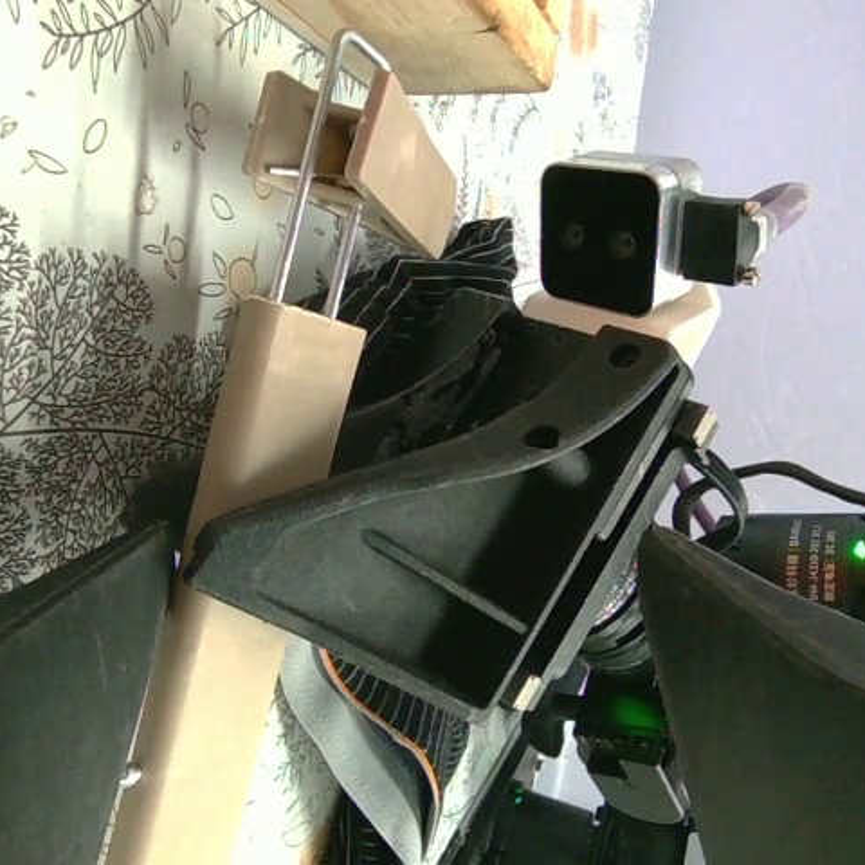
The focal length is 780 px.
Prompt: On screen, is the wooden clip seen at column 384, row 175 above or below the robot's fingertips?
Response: Above

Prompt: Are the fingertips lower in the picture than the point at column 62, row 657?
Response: No

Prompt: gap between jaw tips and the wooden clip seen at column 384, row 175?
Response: Approximately 2.8 inches

